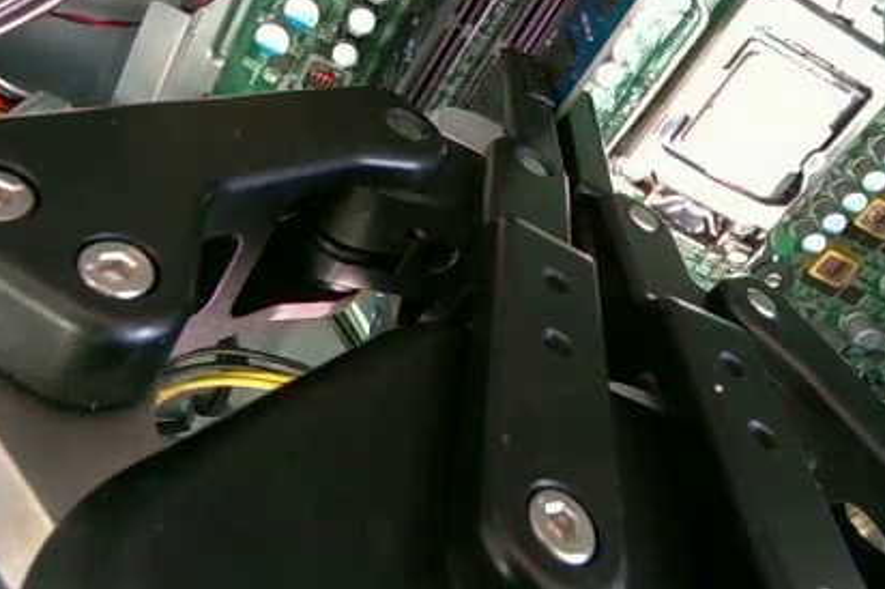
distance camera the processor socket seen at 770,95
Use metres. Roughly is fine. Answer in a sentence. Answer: The estimated depth of the processor socket seen at 770,95 from the camera is 0.20 metres.
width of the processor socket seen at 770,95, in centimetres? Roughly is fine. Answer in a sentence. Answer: Measured across, the processor socket seen at 770,95 comes to 5 centimetres.
